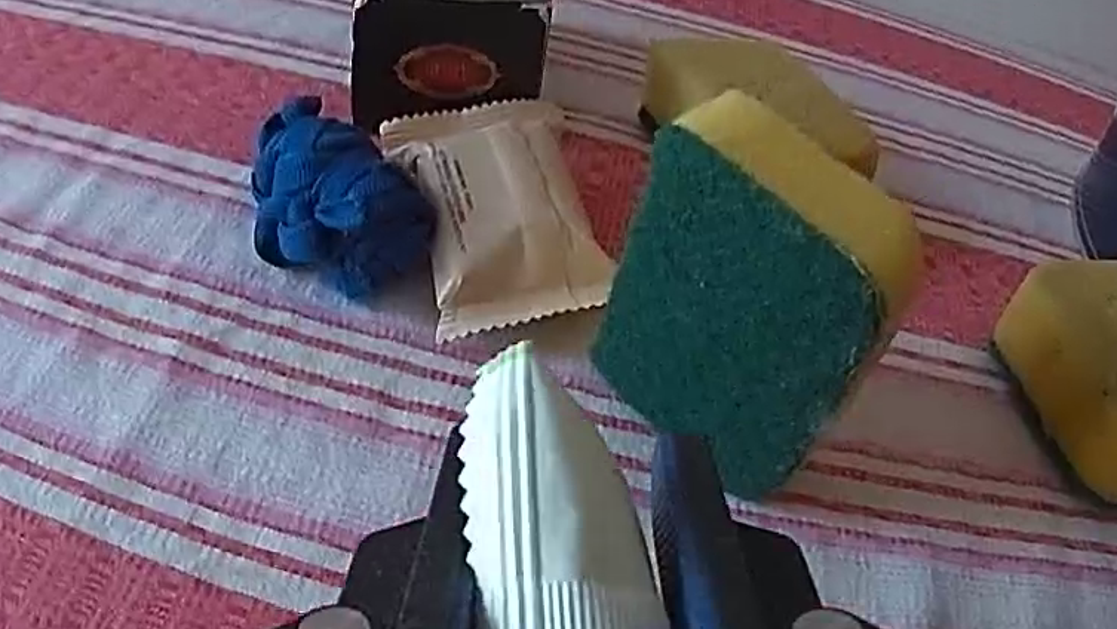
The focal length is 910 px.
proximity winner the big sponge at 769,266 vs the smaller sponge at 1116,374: The big sponge
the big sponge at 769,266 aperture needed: 5 centimetres
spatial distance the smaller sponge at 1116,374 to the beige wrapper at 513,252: 16 centimetres
